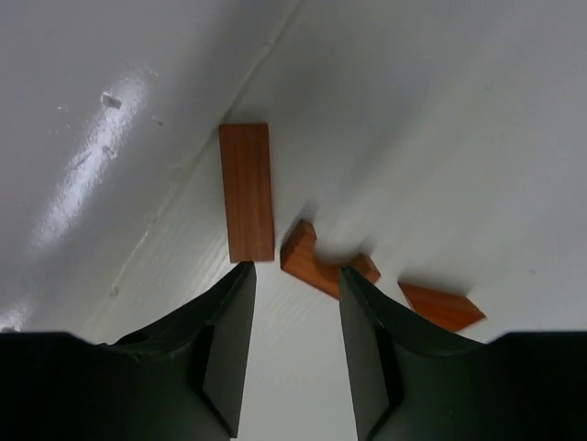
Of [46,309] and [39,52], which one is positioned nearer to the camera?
[39,52]

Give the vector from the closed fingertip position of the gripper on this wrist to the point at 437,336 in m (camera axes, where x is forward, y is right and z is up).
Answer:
(-0.071, 0.033, -0.003)

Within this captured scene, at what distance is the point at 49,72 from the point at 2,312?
165 millimetres

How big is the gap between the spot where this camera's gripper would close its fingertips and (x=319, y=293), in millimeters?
119

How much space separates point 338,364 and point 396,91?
0.20 meters

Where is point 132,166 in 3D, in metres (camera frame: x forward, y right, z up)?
(0.223, -0.104, 0.036)

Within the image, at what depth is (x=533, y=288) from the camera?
274mm

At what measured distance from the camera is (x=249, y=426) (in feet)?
0.97

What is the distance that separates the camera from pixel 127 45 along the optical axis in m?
0.20

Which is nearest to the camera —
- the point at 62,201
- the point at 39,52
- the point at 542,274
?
the point at 39,52

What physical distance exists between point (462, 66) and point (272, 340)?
22.8 centimetres

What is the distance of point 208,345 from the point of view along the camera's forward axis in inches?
3.07

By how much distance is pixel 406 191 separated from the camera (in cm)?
24.5

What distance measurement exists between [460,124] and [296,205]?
11.9cm

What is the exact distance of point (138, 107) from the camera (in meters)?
0.21

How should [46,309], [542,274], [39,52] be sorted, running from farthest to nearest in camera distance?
1. [542,274]
2. [46,309]
3. [39,52]

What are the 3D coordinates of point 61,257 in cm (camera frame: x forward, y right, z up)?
(23.8, -15.9, -2.2)

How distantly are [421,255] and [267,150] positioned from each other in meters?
0.13

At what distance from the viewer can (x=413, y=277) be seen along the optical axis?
0.867 ft

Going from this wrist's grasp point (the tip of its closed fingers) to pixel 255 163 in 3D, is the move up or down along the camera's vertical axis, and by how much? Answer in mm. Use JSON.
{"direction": "up", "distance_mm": 59}

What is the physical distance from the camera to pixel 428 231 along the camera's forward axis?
25.4 centimetres

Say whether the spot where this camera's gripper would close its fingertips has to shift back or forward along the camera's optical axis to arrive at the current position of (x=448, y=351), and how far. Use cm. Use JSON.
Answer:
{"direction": "back", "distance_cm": 8.3}

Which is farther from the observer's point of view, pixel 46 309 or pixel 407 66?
pixel 46 309

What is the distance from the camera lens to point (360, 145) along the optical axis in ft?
0.77

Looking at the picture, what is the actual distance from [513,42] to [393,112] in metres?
0.08

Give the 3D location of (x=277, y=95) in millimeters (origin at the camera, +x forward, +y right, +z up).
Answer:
(221, -14, 79)
